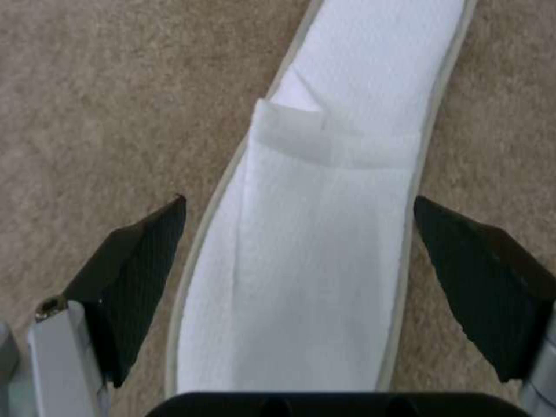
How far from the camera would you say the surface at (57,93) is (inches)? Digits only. 6.9
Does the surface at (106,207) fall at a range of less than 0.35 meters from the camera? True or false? true
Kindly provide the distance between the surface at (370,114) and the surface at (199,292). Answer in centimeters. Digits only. 11.7
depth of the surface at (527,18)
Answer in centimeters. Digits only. 16.2
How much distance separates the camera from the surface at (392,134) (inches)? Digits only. 6.0
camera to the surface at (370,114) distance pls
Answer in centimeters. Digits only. 15.4
